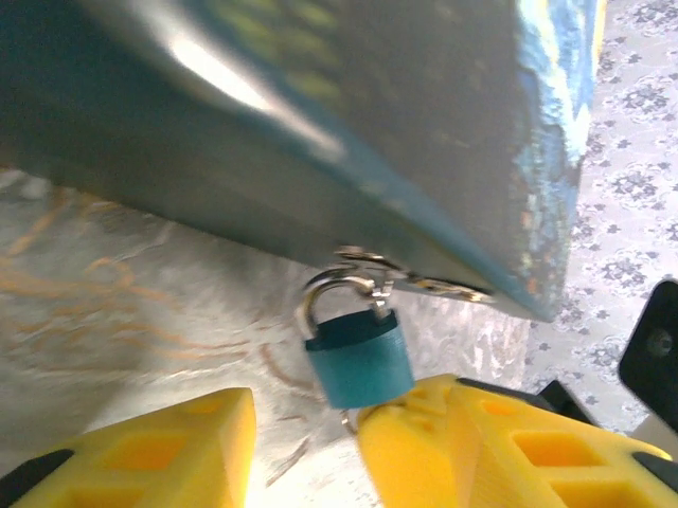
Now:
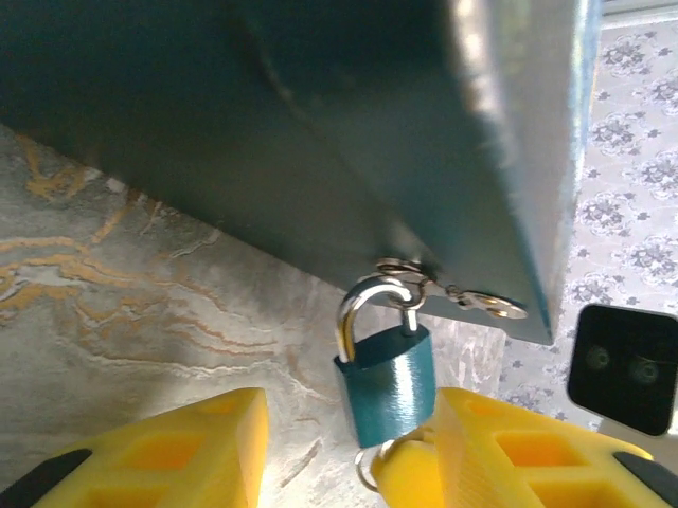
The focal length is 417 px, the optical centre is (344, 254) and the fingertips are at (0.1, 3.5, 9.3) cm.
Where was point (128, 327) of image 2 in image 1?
[65, 338]
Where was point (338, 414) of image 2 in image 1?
[328, 410]
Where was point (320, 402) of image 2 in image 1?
[307, 400]
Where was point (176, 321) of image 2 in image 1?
[123, 328]
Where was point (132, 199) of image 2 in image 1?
[58, 205]
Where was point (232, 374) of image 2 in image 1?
[196, 377]
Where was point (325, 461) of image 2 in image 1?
[318, 459]
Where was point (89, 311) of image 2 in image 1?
[16, 324]
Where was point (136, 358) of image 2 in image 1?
[77, 369]
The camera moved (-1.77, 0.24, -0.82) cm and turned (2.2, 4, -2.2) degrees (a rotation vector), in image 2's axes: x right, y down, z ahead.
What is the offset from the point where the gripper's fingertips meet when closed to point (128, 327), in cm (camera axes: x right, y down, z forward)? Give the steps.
In image 1: (65, 338)
Lens distortion: small
Corrected for the turn = (65, 338) rotated by (-2.2, -4, 2.2) degrees = (15, 348)
Shift in x = 15 - 128 = -113 px
Pixels from centre = 15 - 344 = -329 px
Depth = (focal length * move right - pixels from centre * move ahead) / shift = (417 * (-1.77) - (-329) * (-0.82)) / (-113) = (-738.09 - 269.78) / (-113) = -1007.87 / (-113) = 8.9 cm
Right of the camera = (x - centre x) * depth / focal length = (128 - 344) * 8.9 / 417 = -4.6 cm
Down from the camera = (y - centre y) * depth / focal length = (327 - 254) * 8.9 / 417 = 1.6 cm
Offset = (right, down, depth) - fingertips = (-4.6, 1.6, 8.9) - (0.1, 3.5, 9.3) = (-4.7, -1.9, -0.4) cm
If I closed now, would that point be between the fingertips? no
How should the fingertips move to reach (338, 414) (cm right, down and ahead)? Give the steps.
In image 1: (328, 410)
Lens distortion: small
Corrected for the turn = (328, 410) rotated by (-2.2, -4, 2.2) degrees = (292, 428)
Shift in x = 292 - 338 = -46 px
Pixels from centre = 292 - 344 = -52 px
Depth = (focal length * move right - pixels from centre * move ahead) / shift = (417 * (-1.77) - (-52) * (-0.82)) / (-46) = (-738.09 - 42.64) / (-46) = -780.73 / (-46) = 17.0 cm
Right of the camera = (x - centre x) * depth / focal length = (338 - 344) * 17.0 / 417 = -0.2 cm
Down from the camera = (y - centre y) * depth / focal length = (414 - 254) * 17.0 / 417 = 6.5 cm
Offset = (right, down, depth) - fingertips = (-0.2, 6.5, 17.0) - (0.1, 3.5, 9.3) = (-0.3, 3.0, 7.7) cm
If I closed now, would that point be between the fingertips? no
